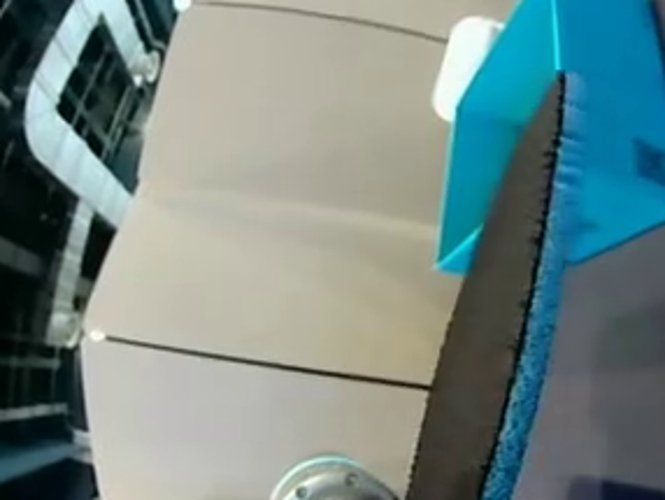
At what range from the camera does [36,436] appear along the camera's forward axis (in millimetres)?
5209

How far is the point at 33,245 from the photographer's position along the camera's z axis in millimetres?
5085

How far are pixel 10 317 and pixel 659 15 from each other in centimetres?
603.9

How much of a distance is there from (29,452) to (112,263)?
16.377ft

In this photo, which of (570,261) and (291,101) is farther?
(291,101)

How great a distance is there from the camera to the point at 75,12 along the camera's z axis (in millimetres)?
4393

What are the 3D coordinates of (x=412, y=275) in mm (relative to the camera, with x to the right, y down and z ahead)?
(292, 92, 1773)

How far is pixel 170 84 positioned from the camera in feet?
6.121

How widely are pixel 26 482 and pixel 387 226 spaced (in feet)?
19.015

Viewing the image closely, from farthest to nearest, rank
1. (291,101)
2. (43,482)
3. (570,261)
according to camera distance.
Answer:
(43,482) → (291,101) → (570,261)

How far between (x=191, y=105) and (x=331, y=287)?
929 millimetres

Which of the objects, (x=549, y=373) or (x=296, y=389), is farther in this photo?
(x=296, y=389)

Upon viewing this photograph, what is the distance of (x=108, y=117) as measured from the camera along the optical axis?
583.4 centimetres

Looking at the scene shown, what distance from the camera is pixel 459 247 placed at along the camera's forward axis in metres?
0.630

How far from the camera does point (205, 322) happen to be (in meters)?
1.648

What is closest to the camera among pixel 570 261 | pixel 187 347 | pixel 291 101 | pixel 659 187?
pixel 659 187

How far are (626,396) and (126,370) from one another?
1.608 metres

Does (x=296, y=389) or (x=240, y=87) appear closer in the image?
(x=296, y=389)

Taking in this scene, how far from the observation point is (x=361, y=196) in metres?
1.869

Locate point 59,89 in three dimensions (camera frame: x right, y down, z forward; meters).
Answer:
(-3.076, -1.899, 4.672)

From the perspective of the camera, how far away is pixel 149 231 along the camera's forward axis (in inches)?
71.01

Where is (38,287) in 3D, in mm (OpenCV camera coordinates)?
(-3660, 267, 5278)

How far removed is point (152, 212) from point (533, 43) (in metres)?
1.604
